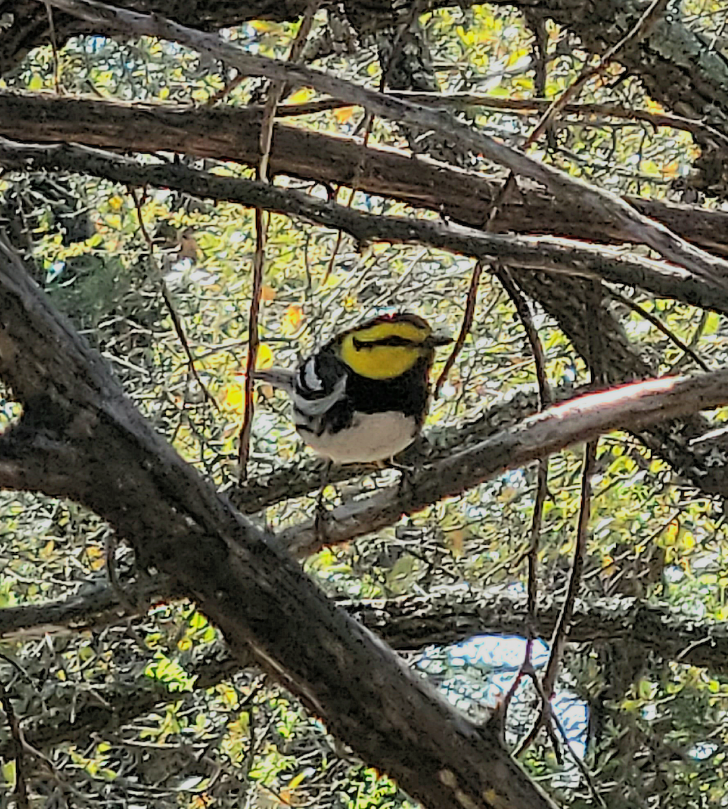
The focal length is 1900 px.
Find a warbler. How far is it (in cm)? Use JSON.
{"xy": [362, 388], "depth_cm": 64.9}
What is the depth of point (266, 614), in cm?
54.3
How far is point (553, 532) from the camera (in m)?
0.84
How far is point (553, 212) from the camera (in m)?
0.63
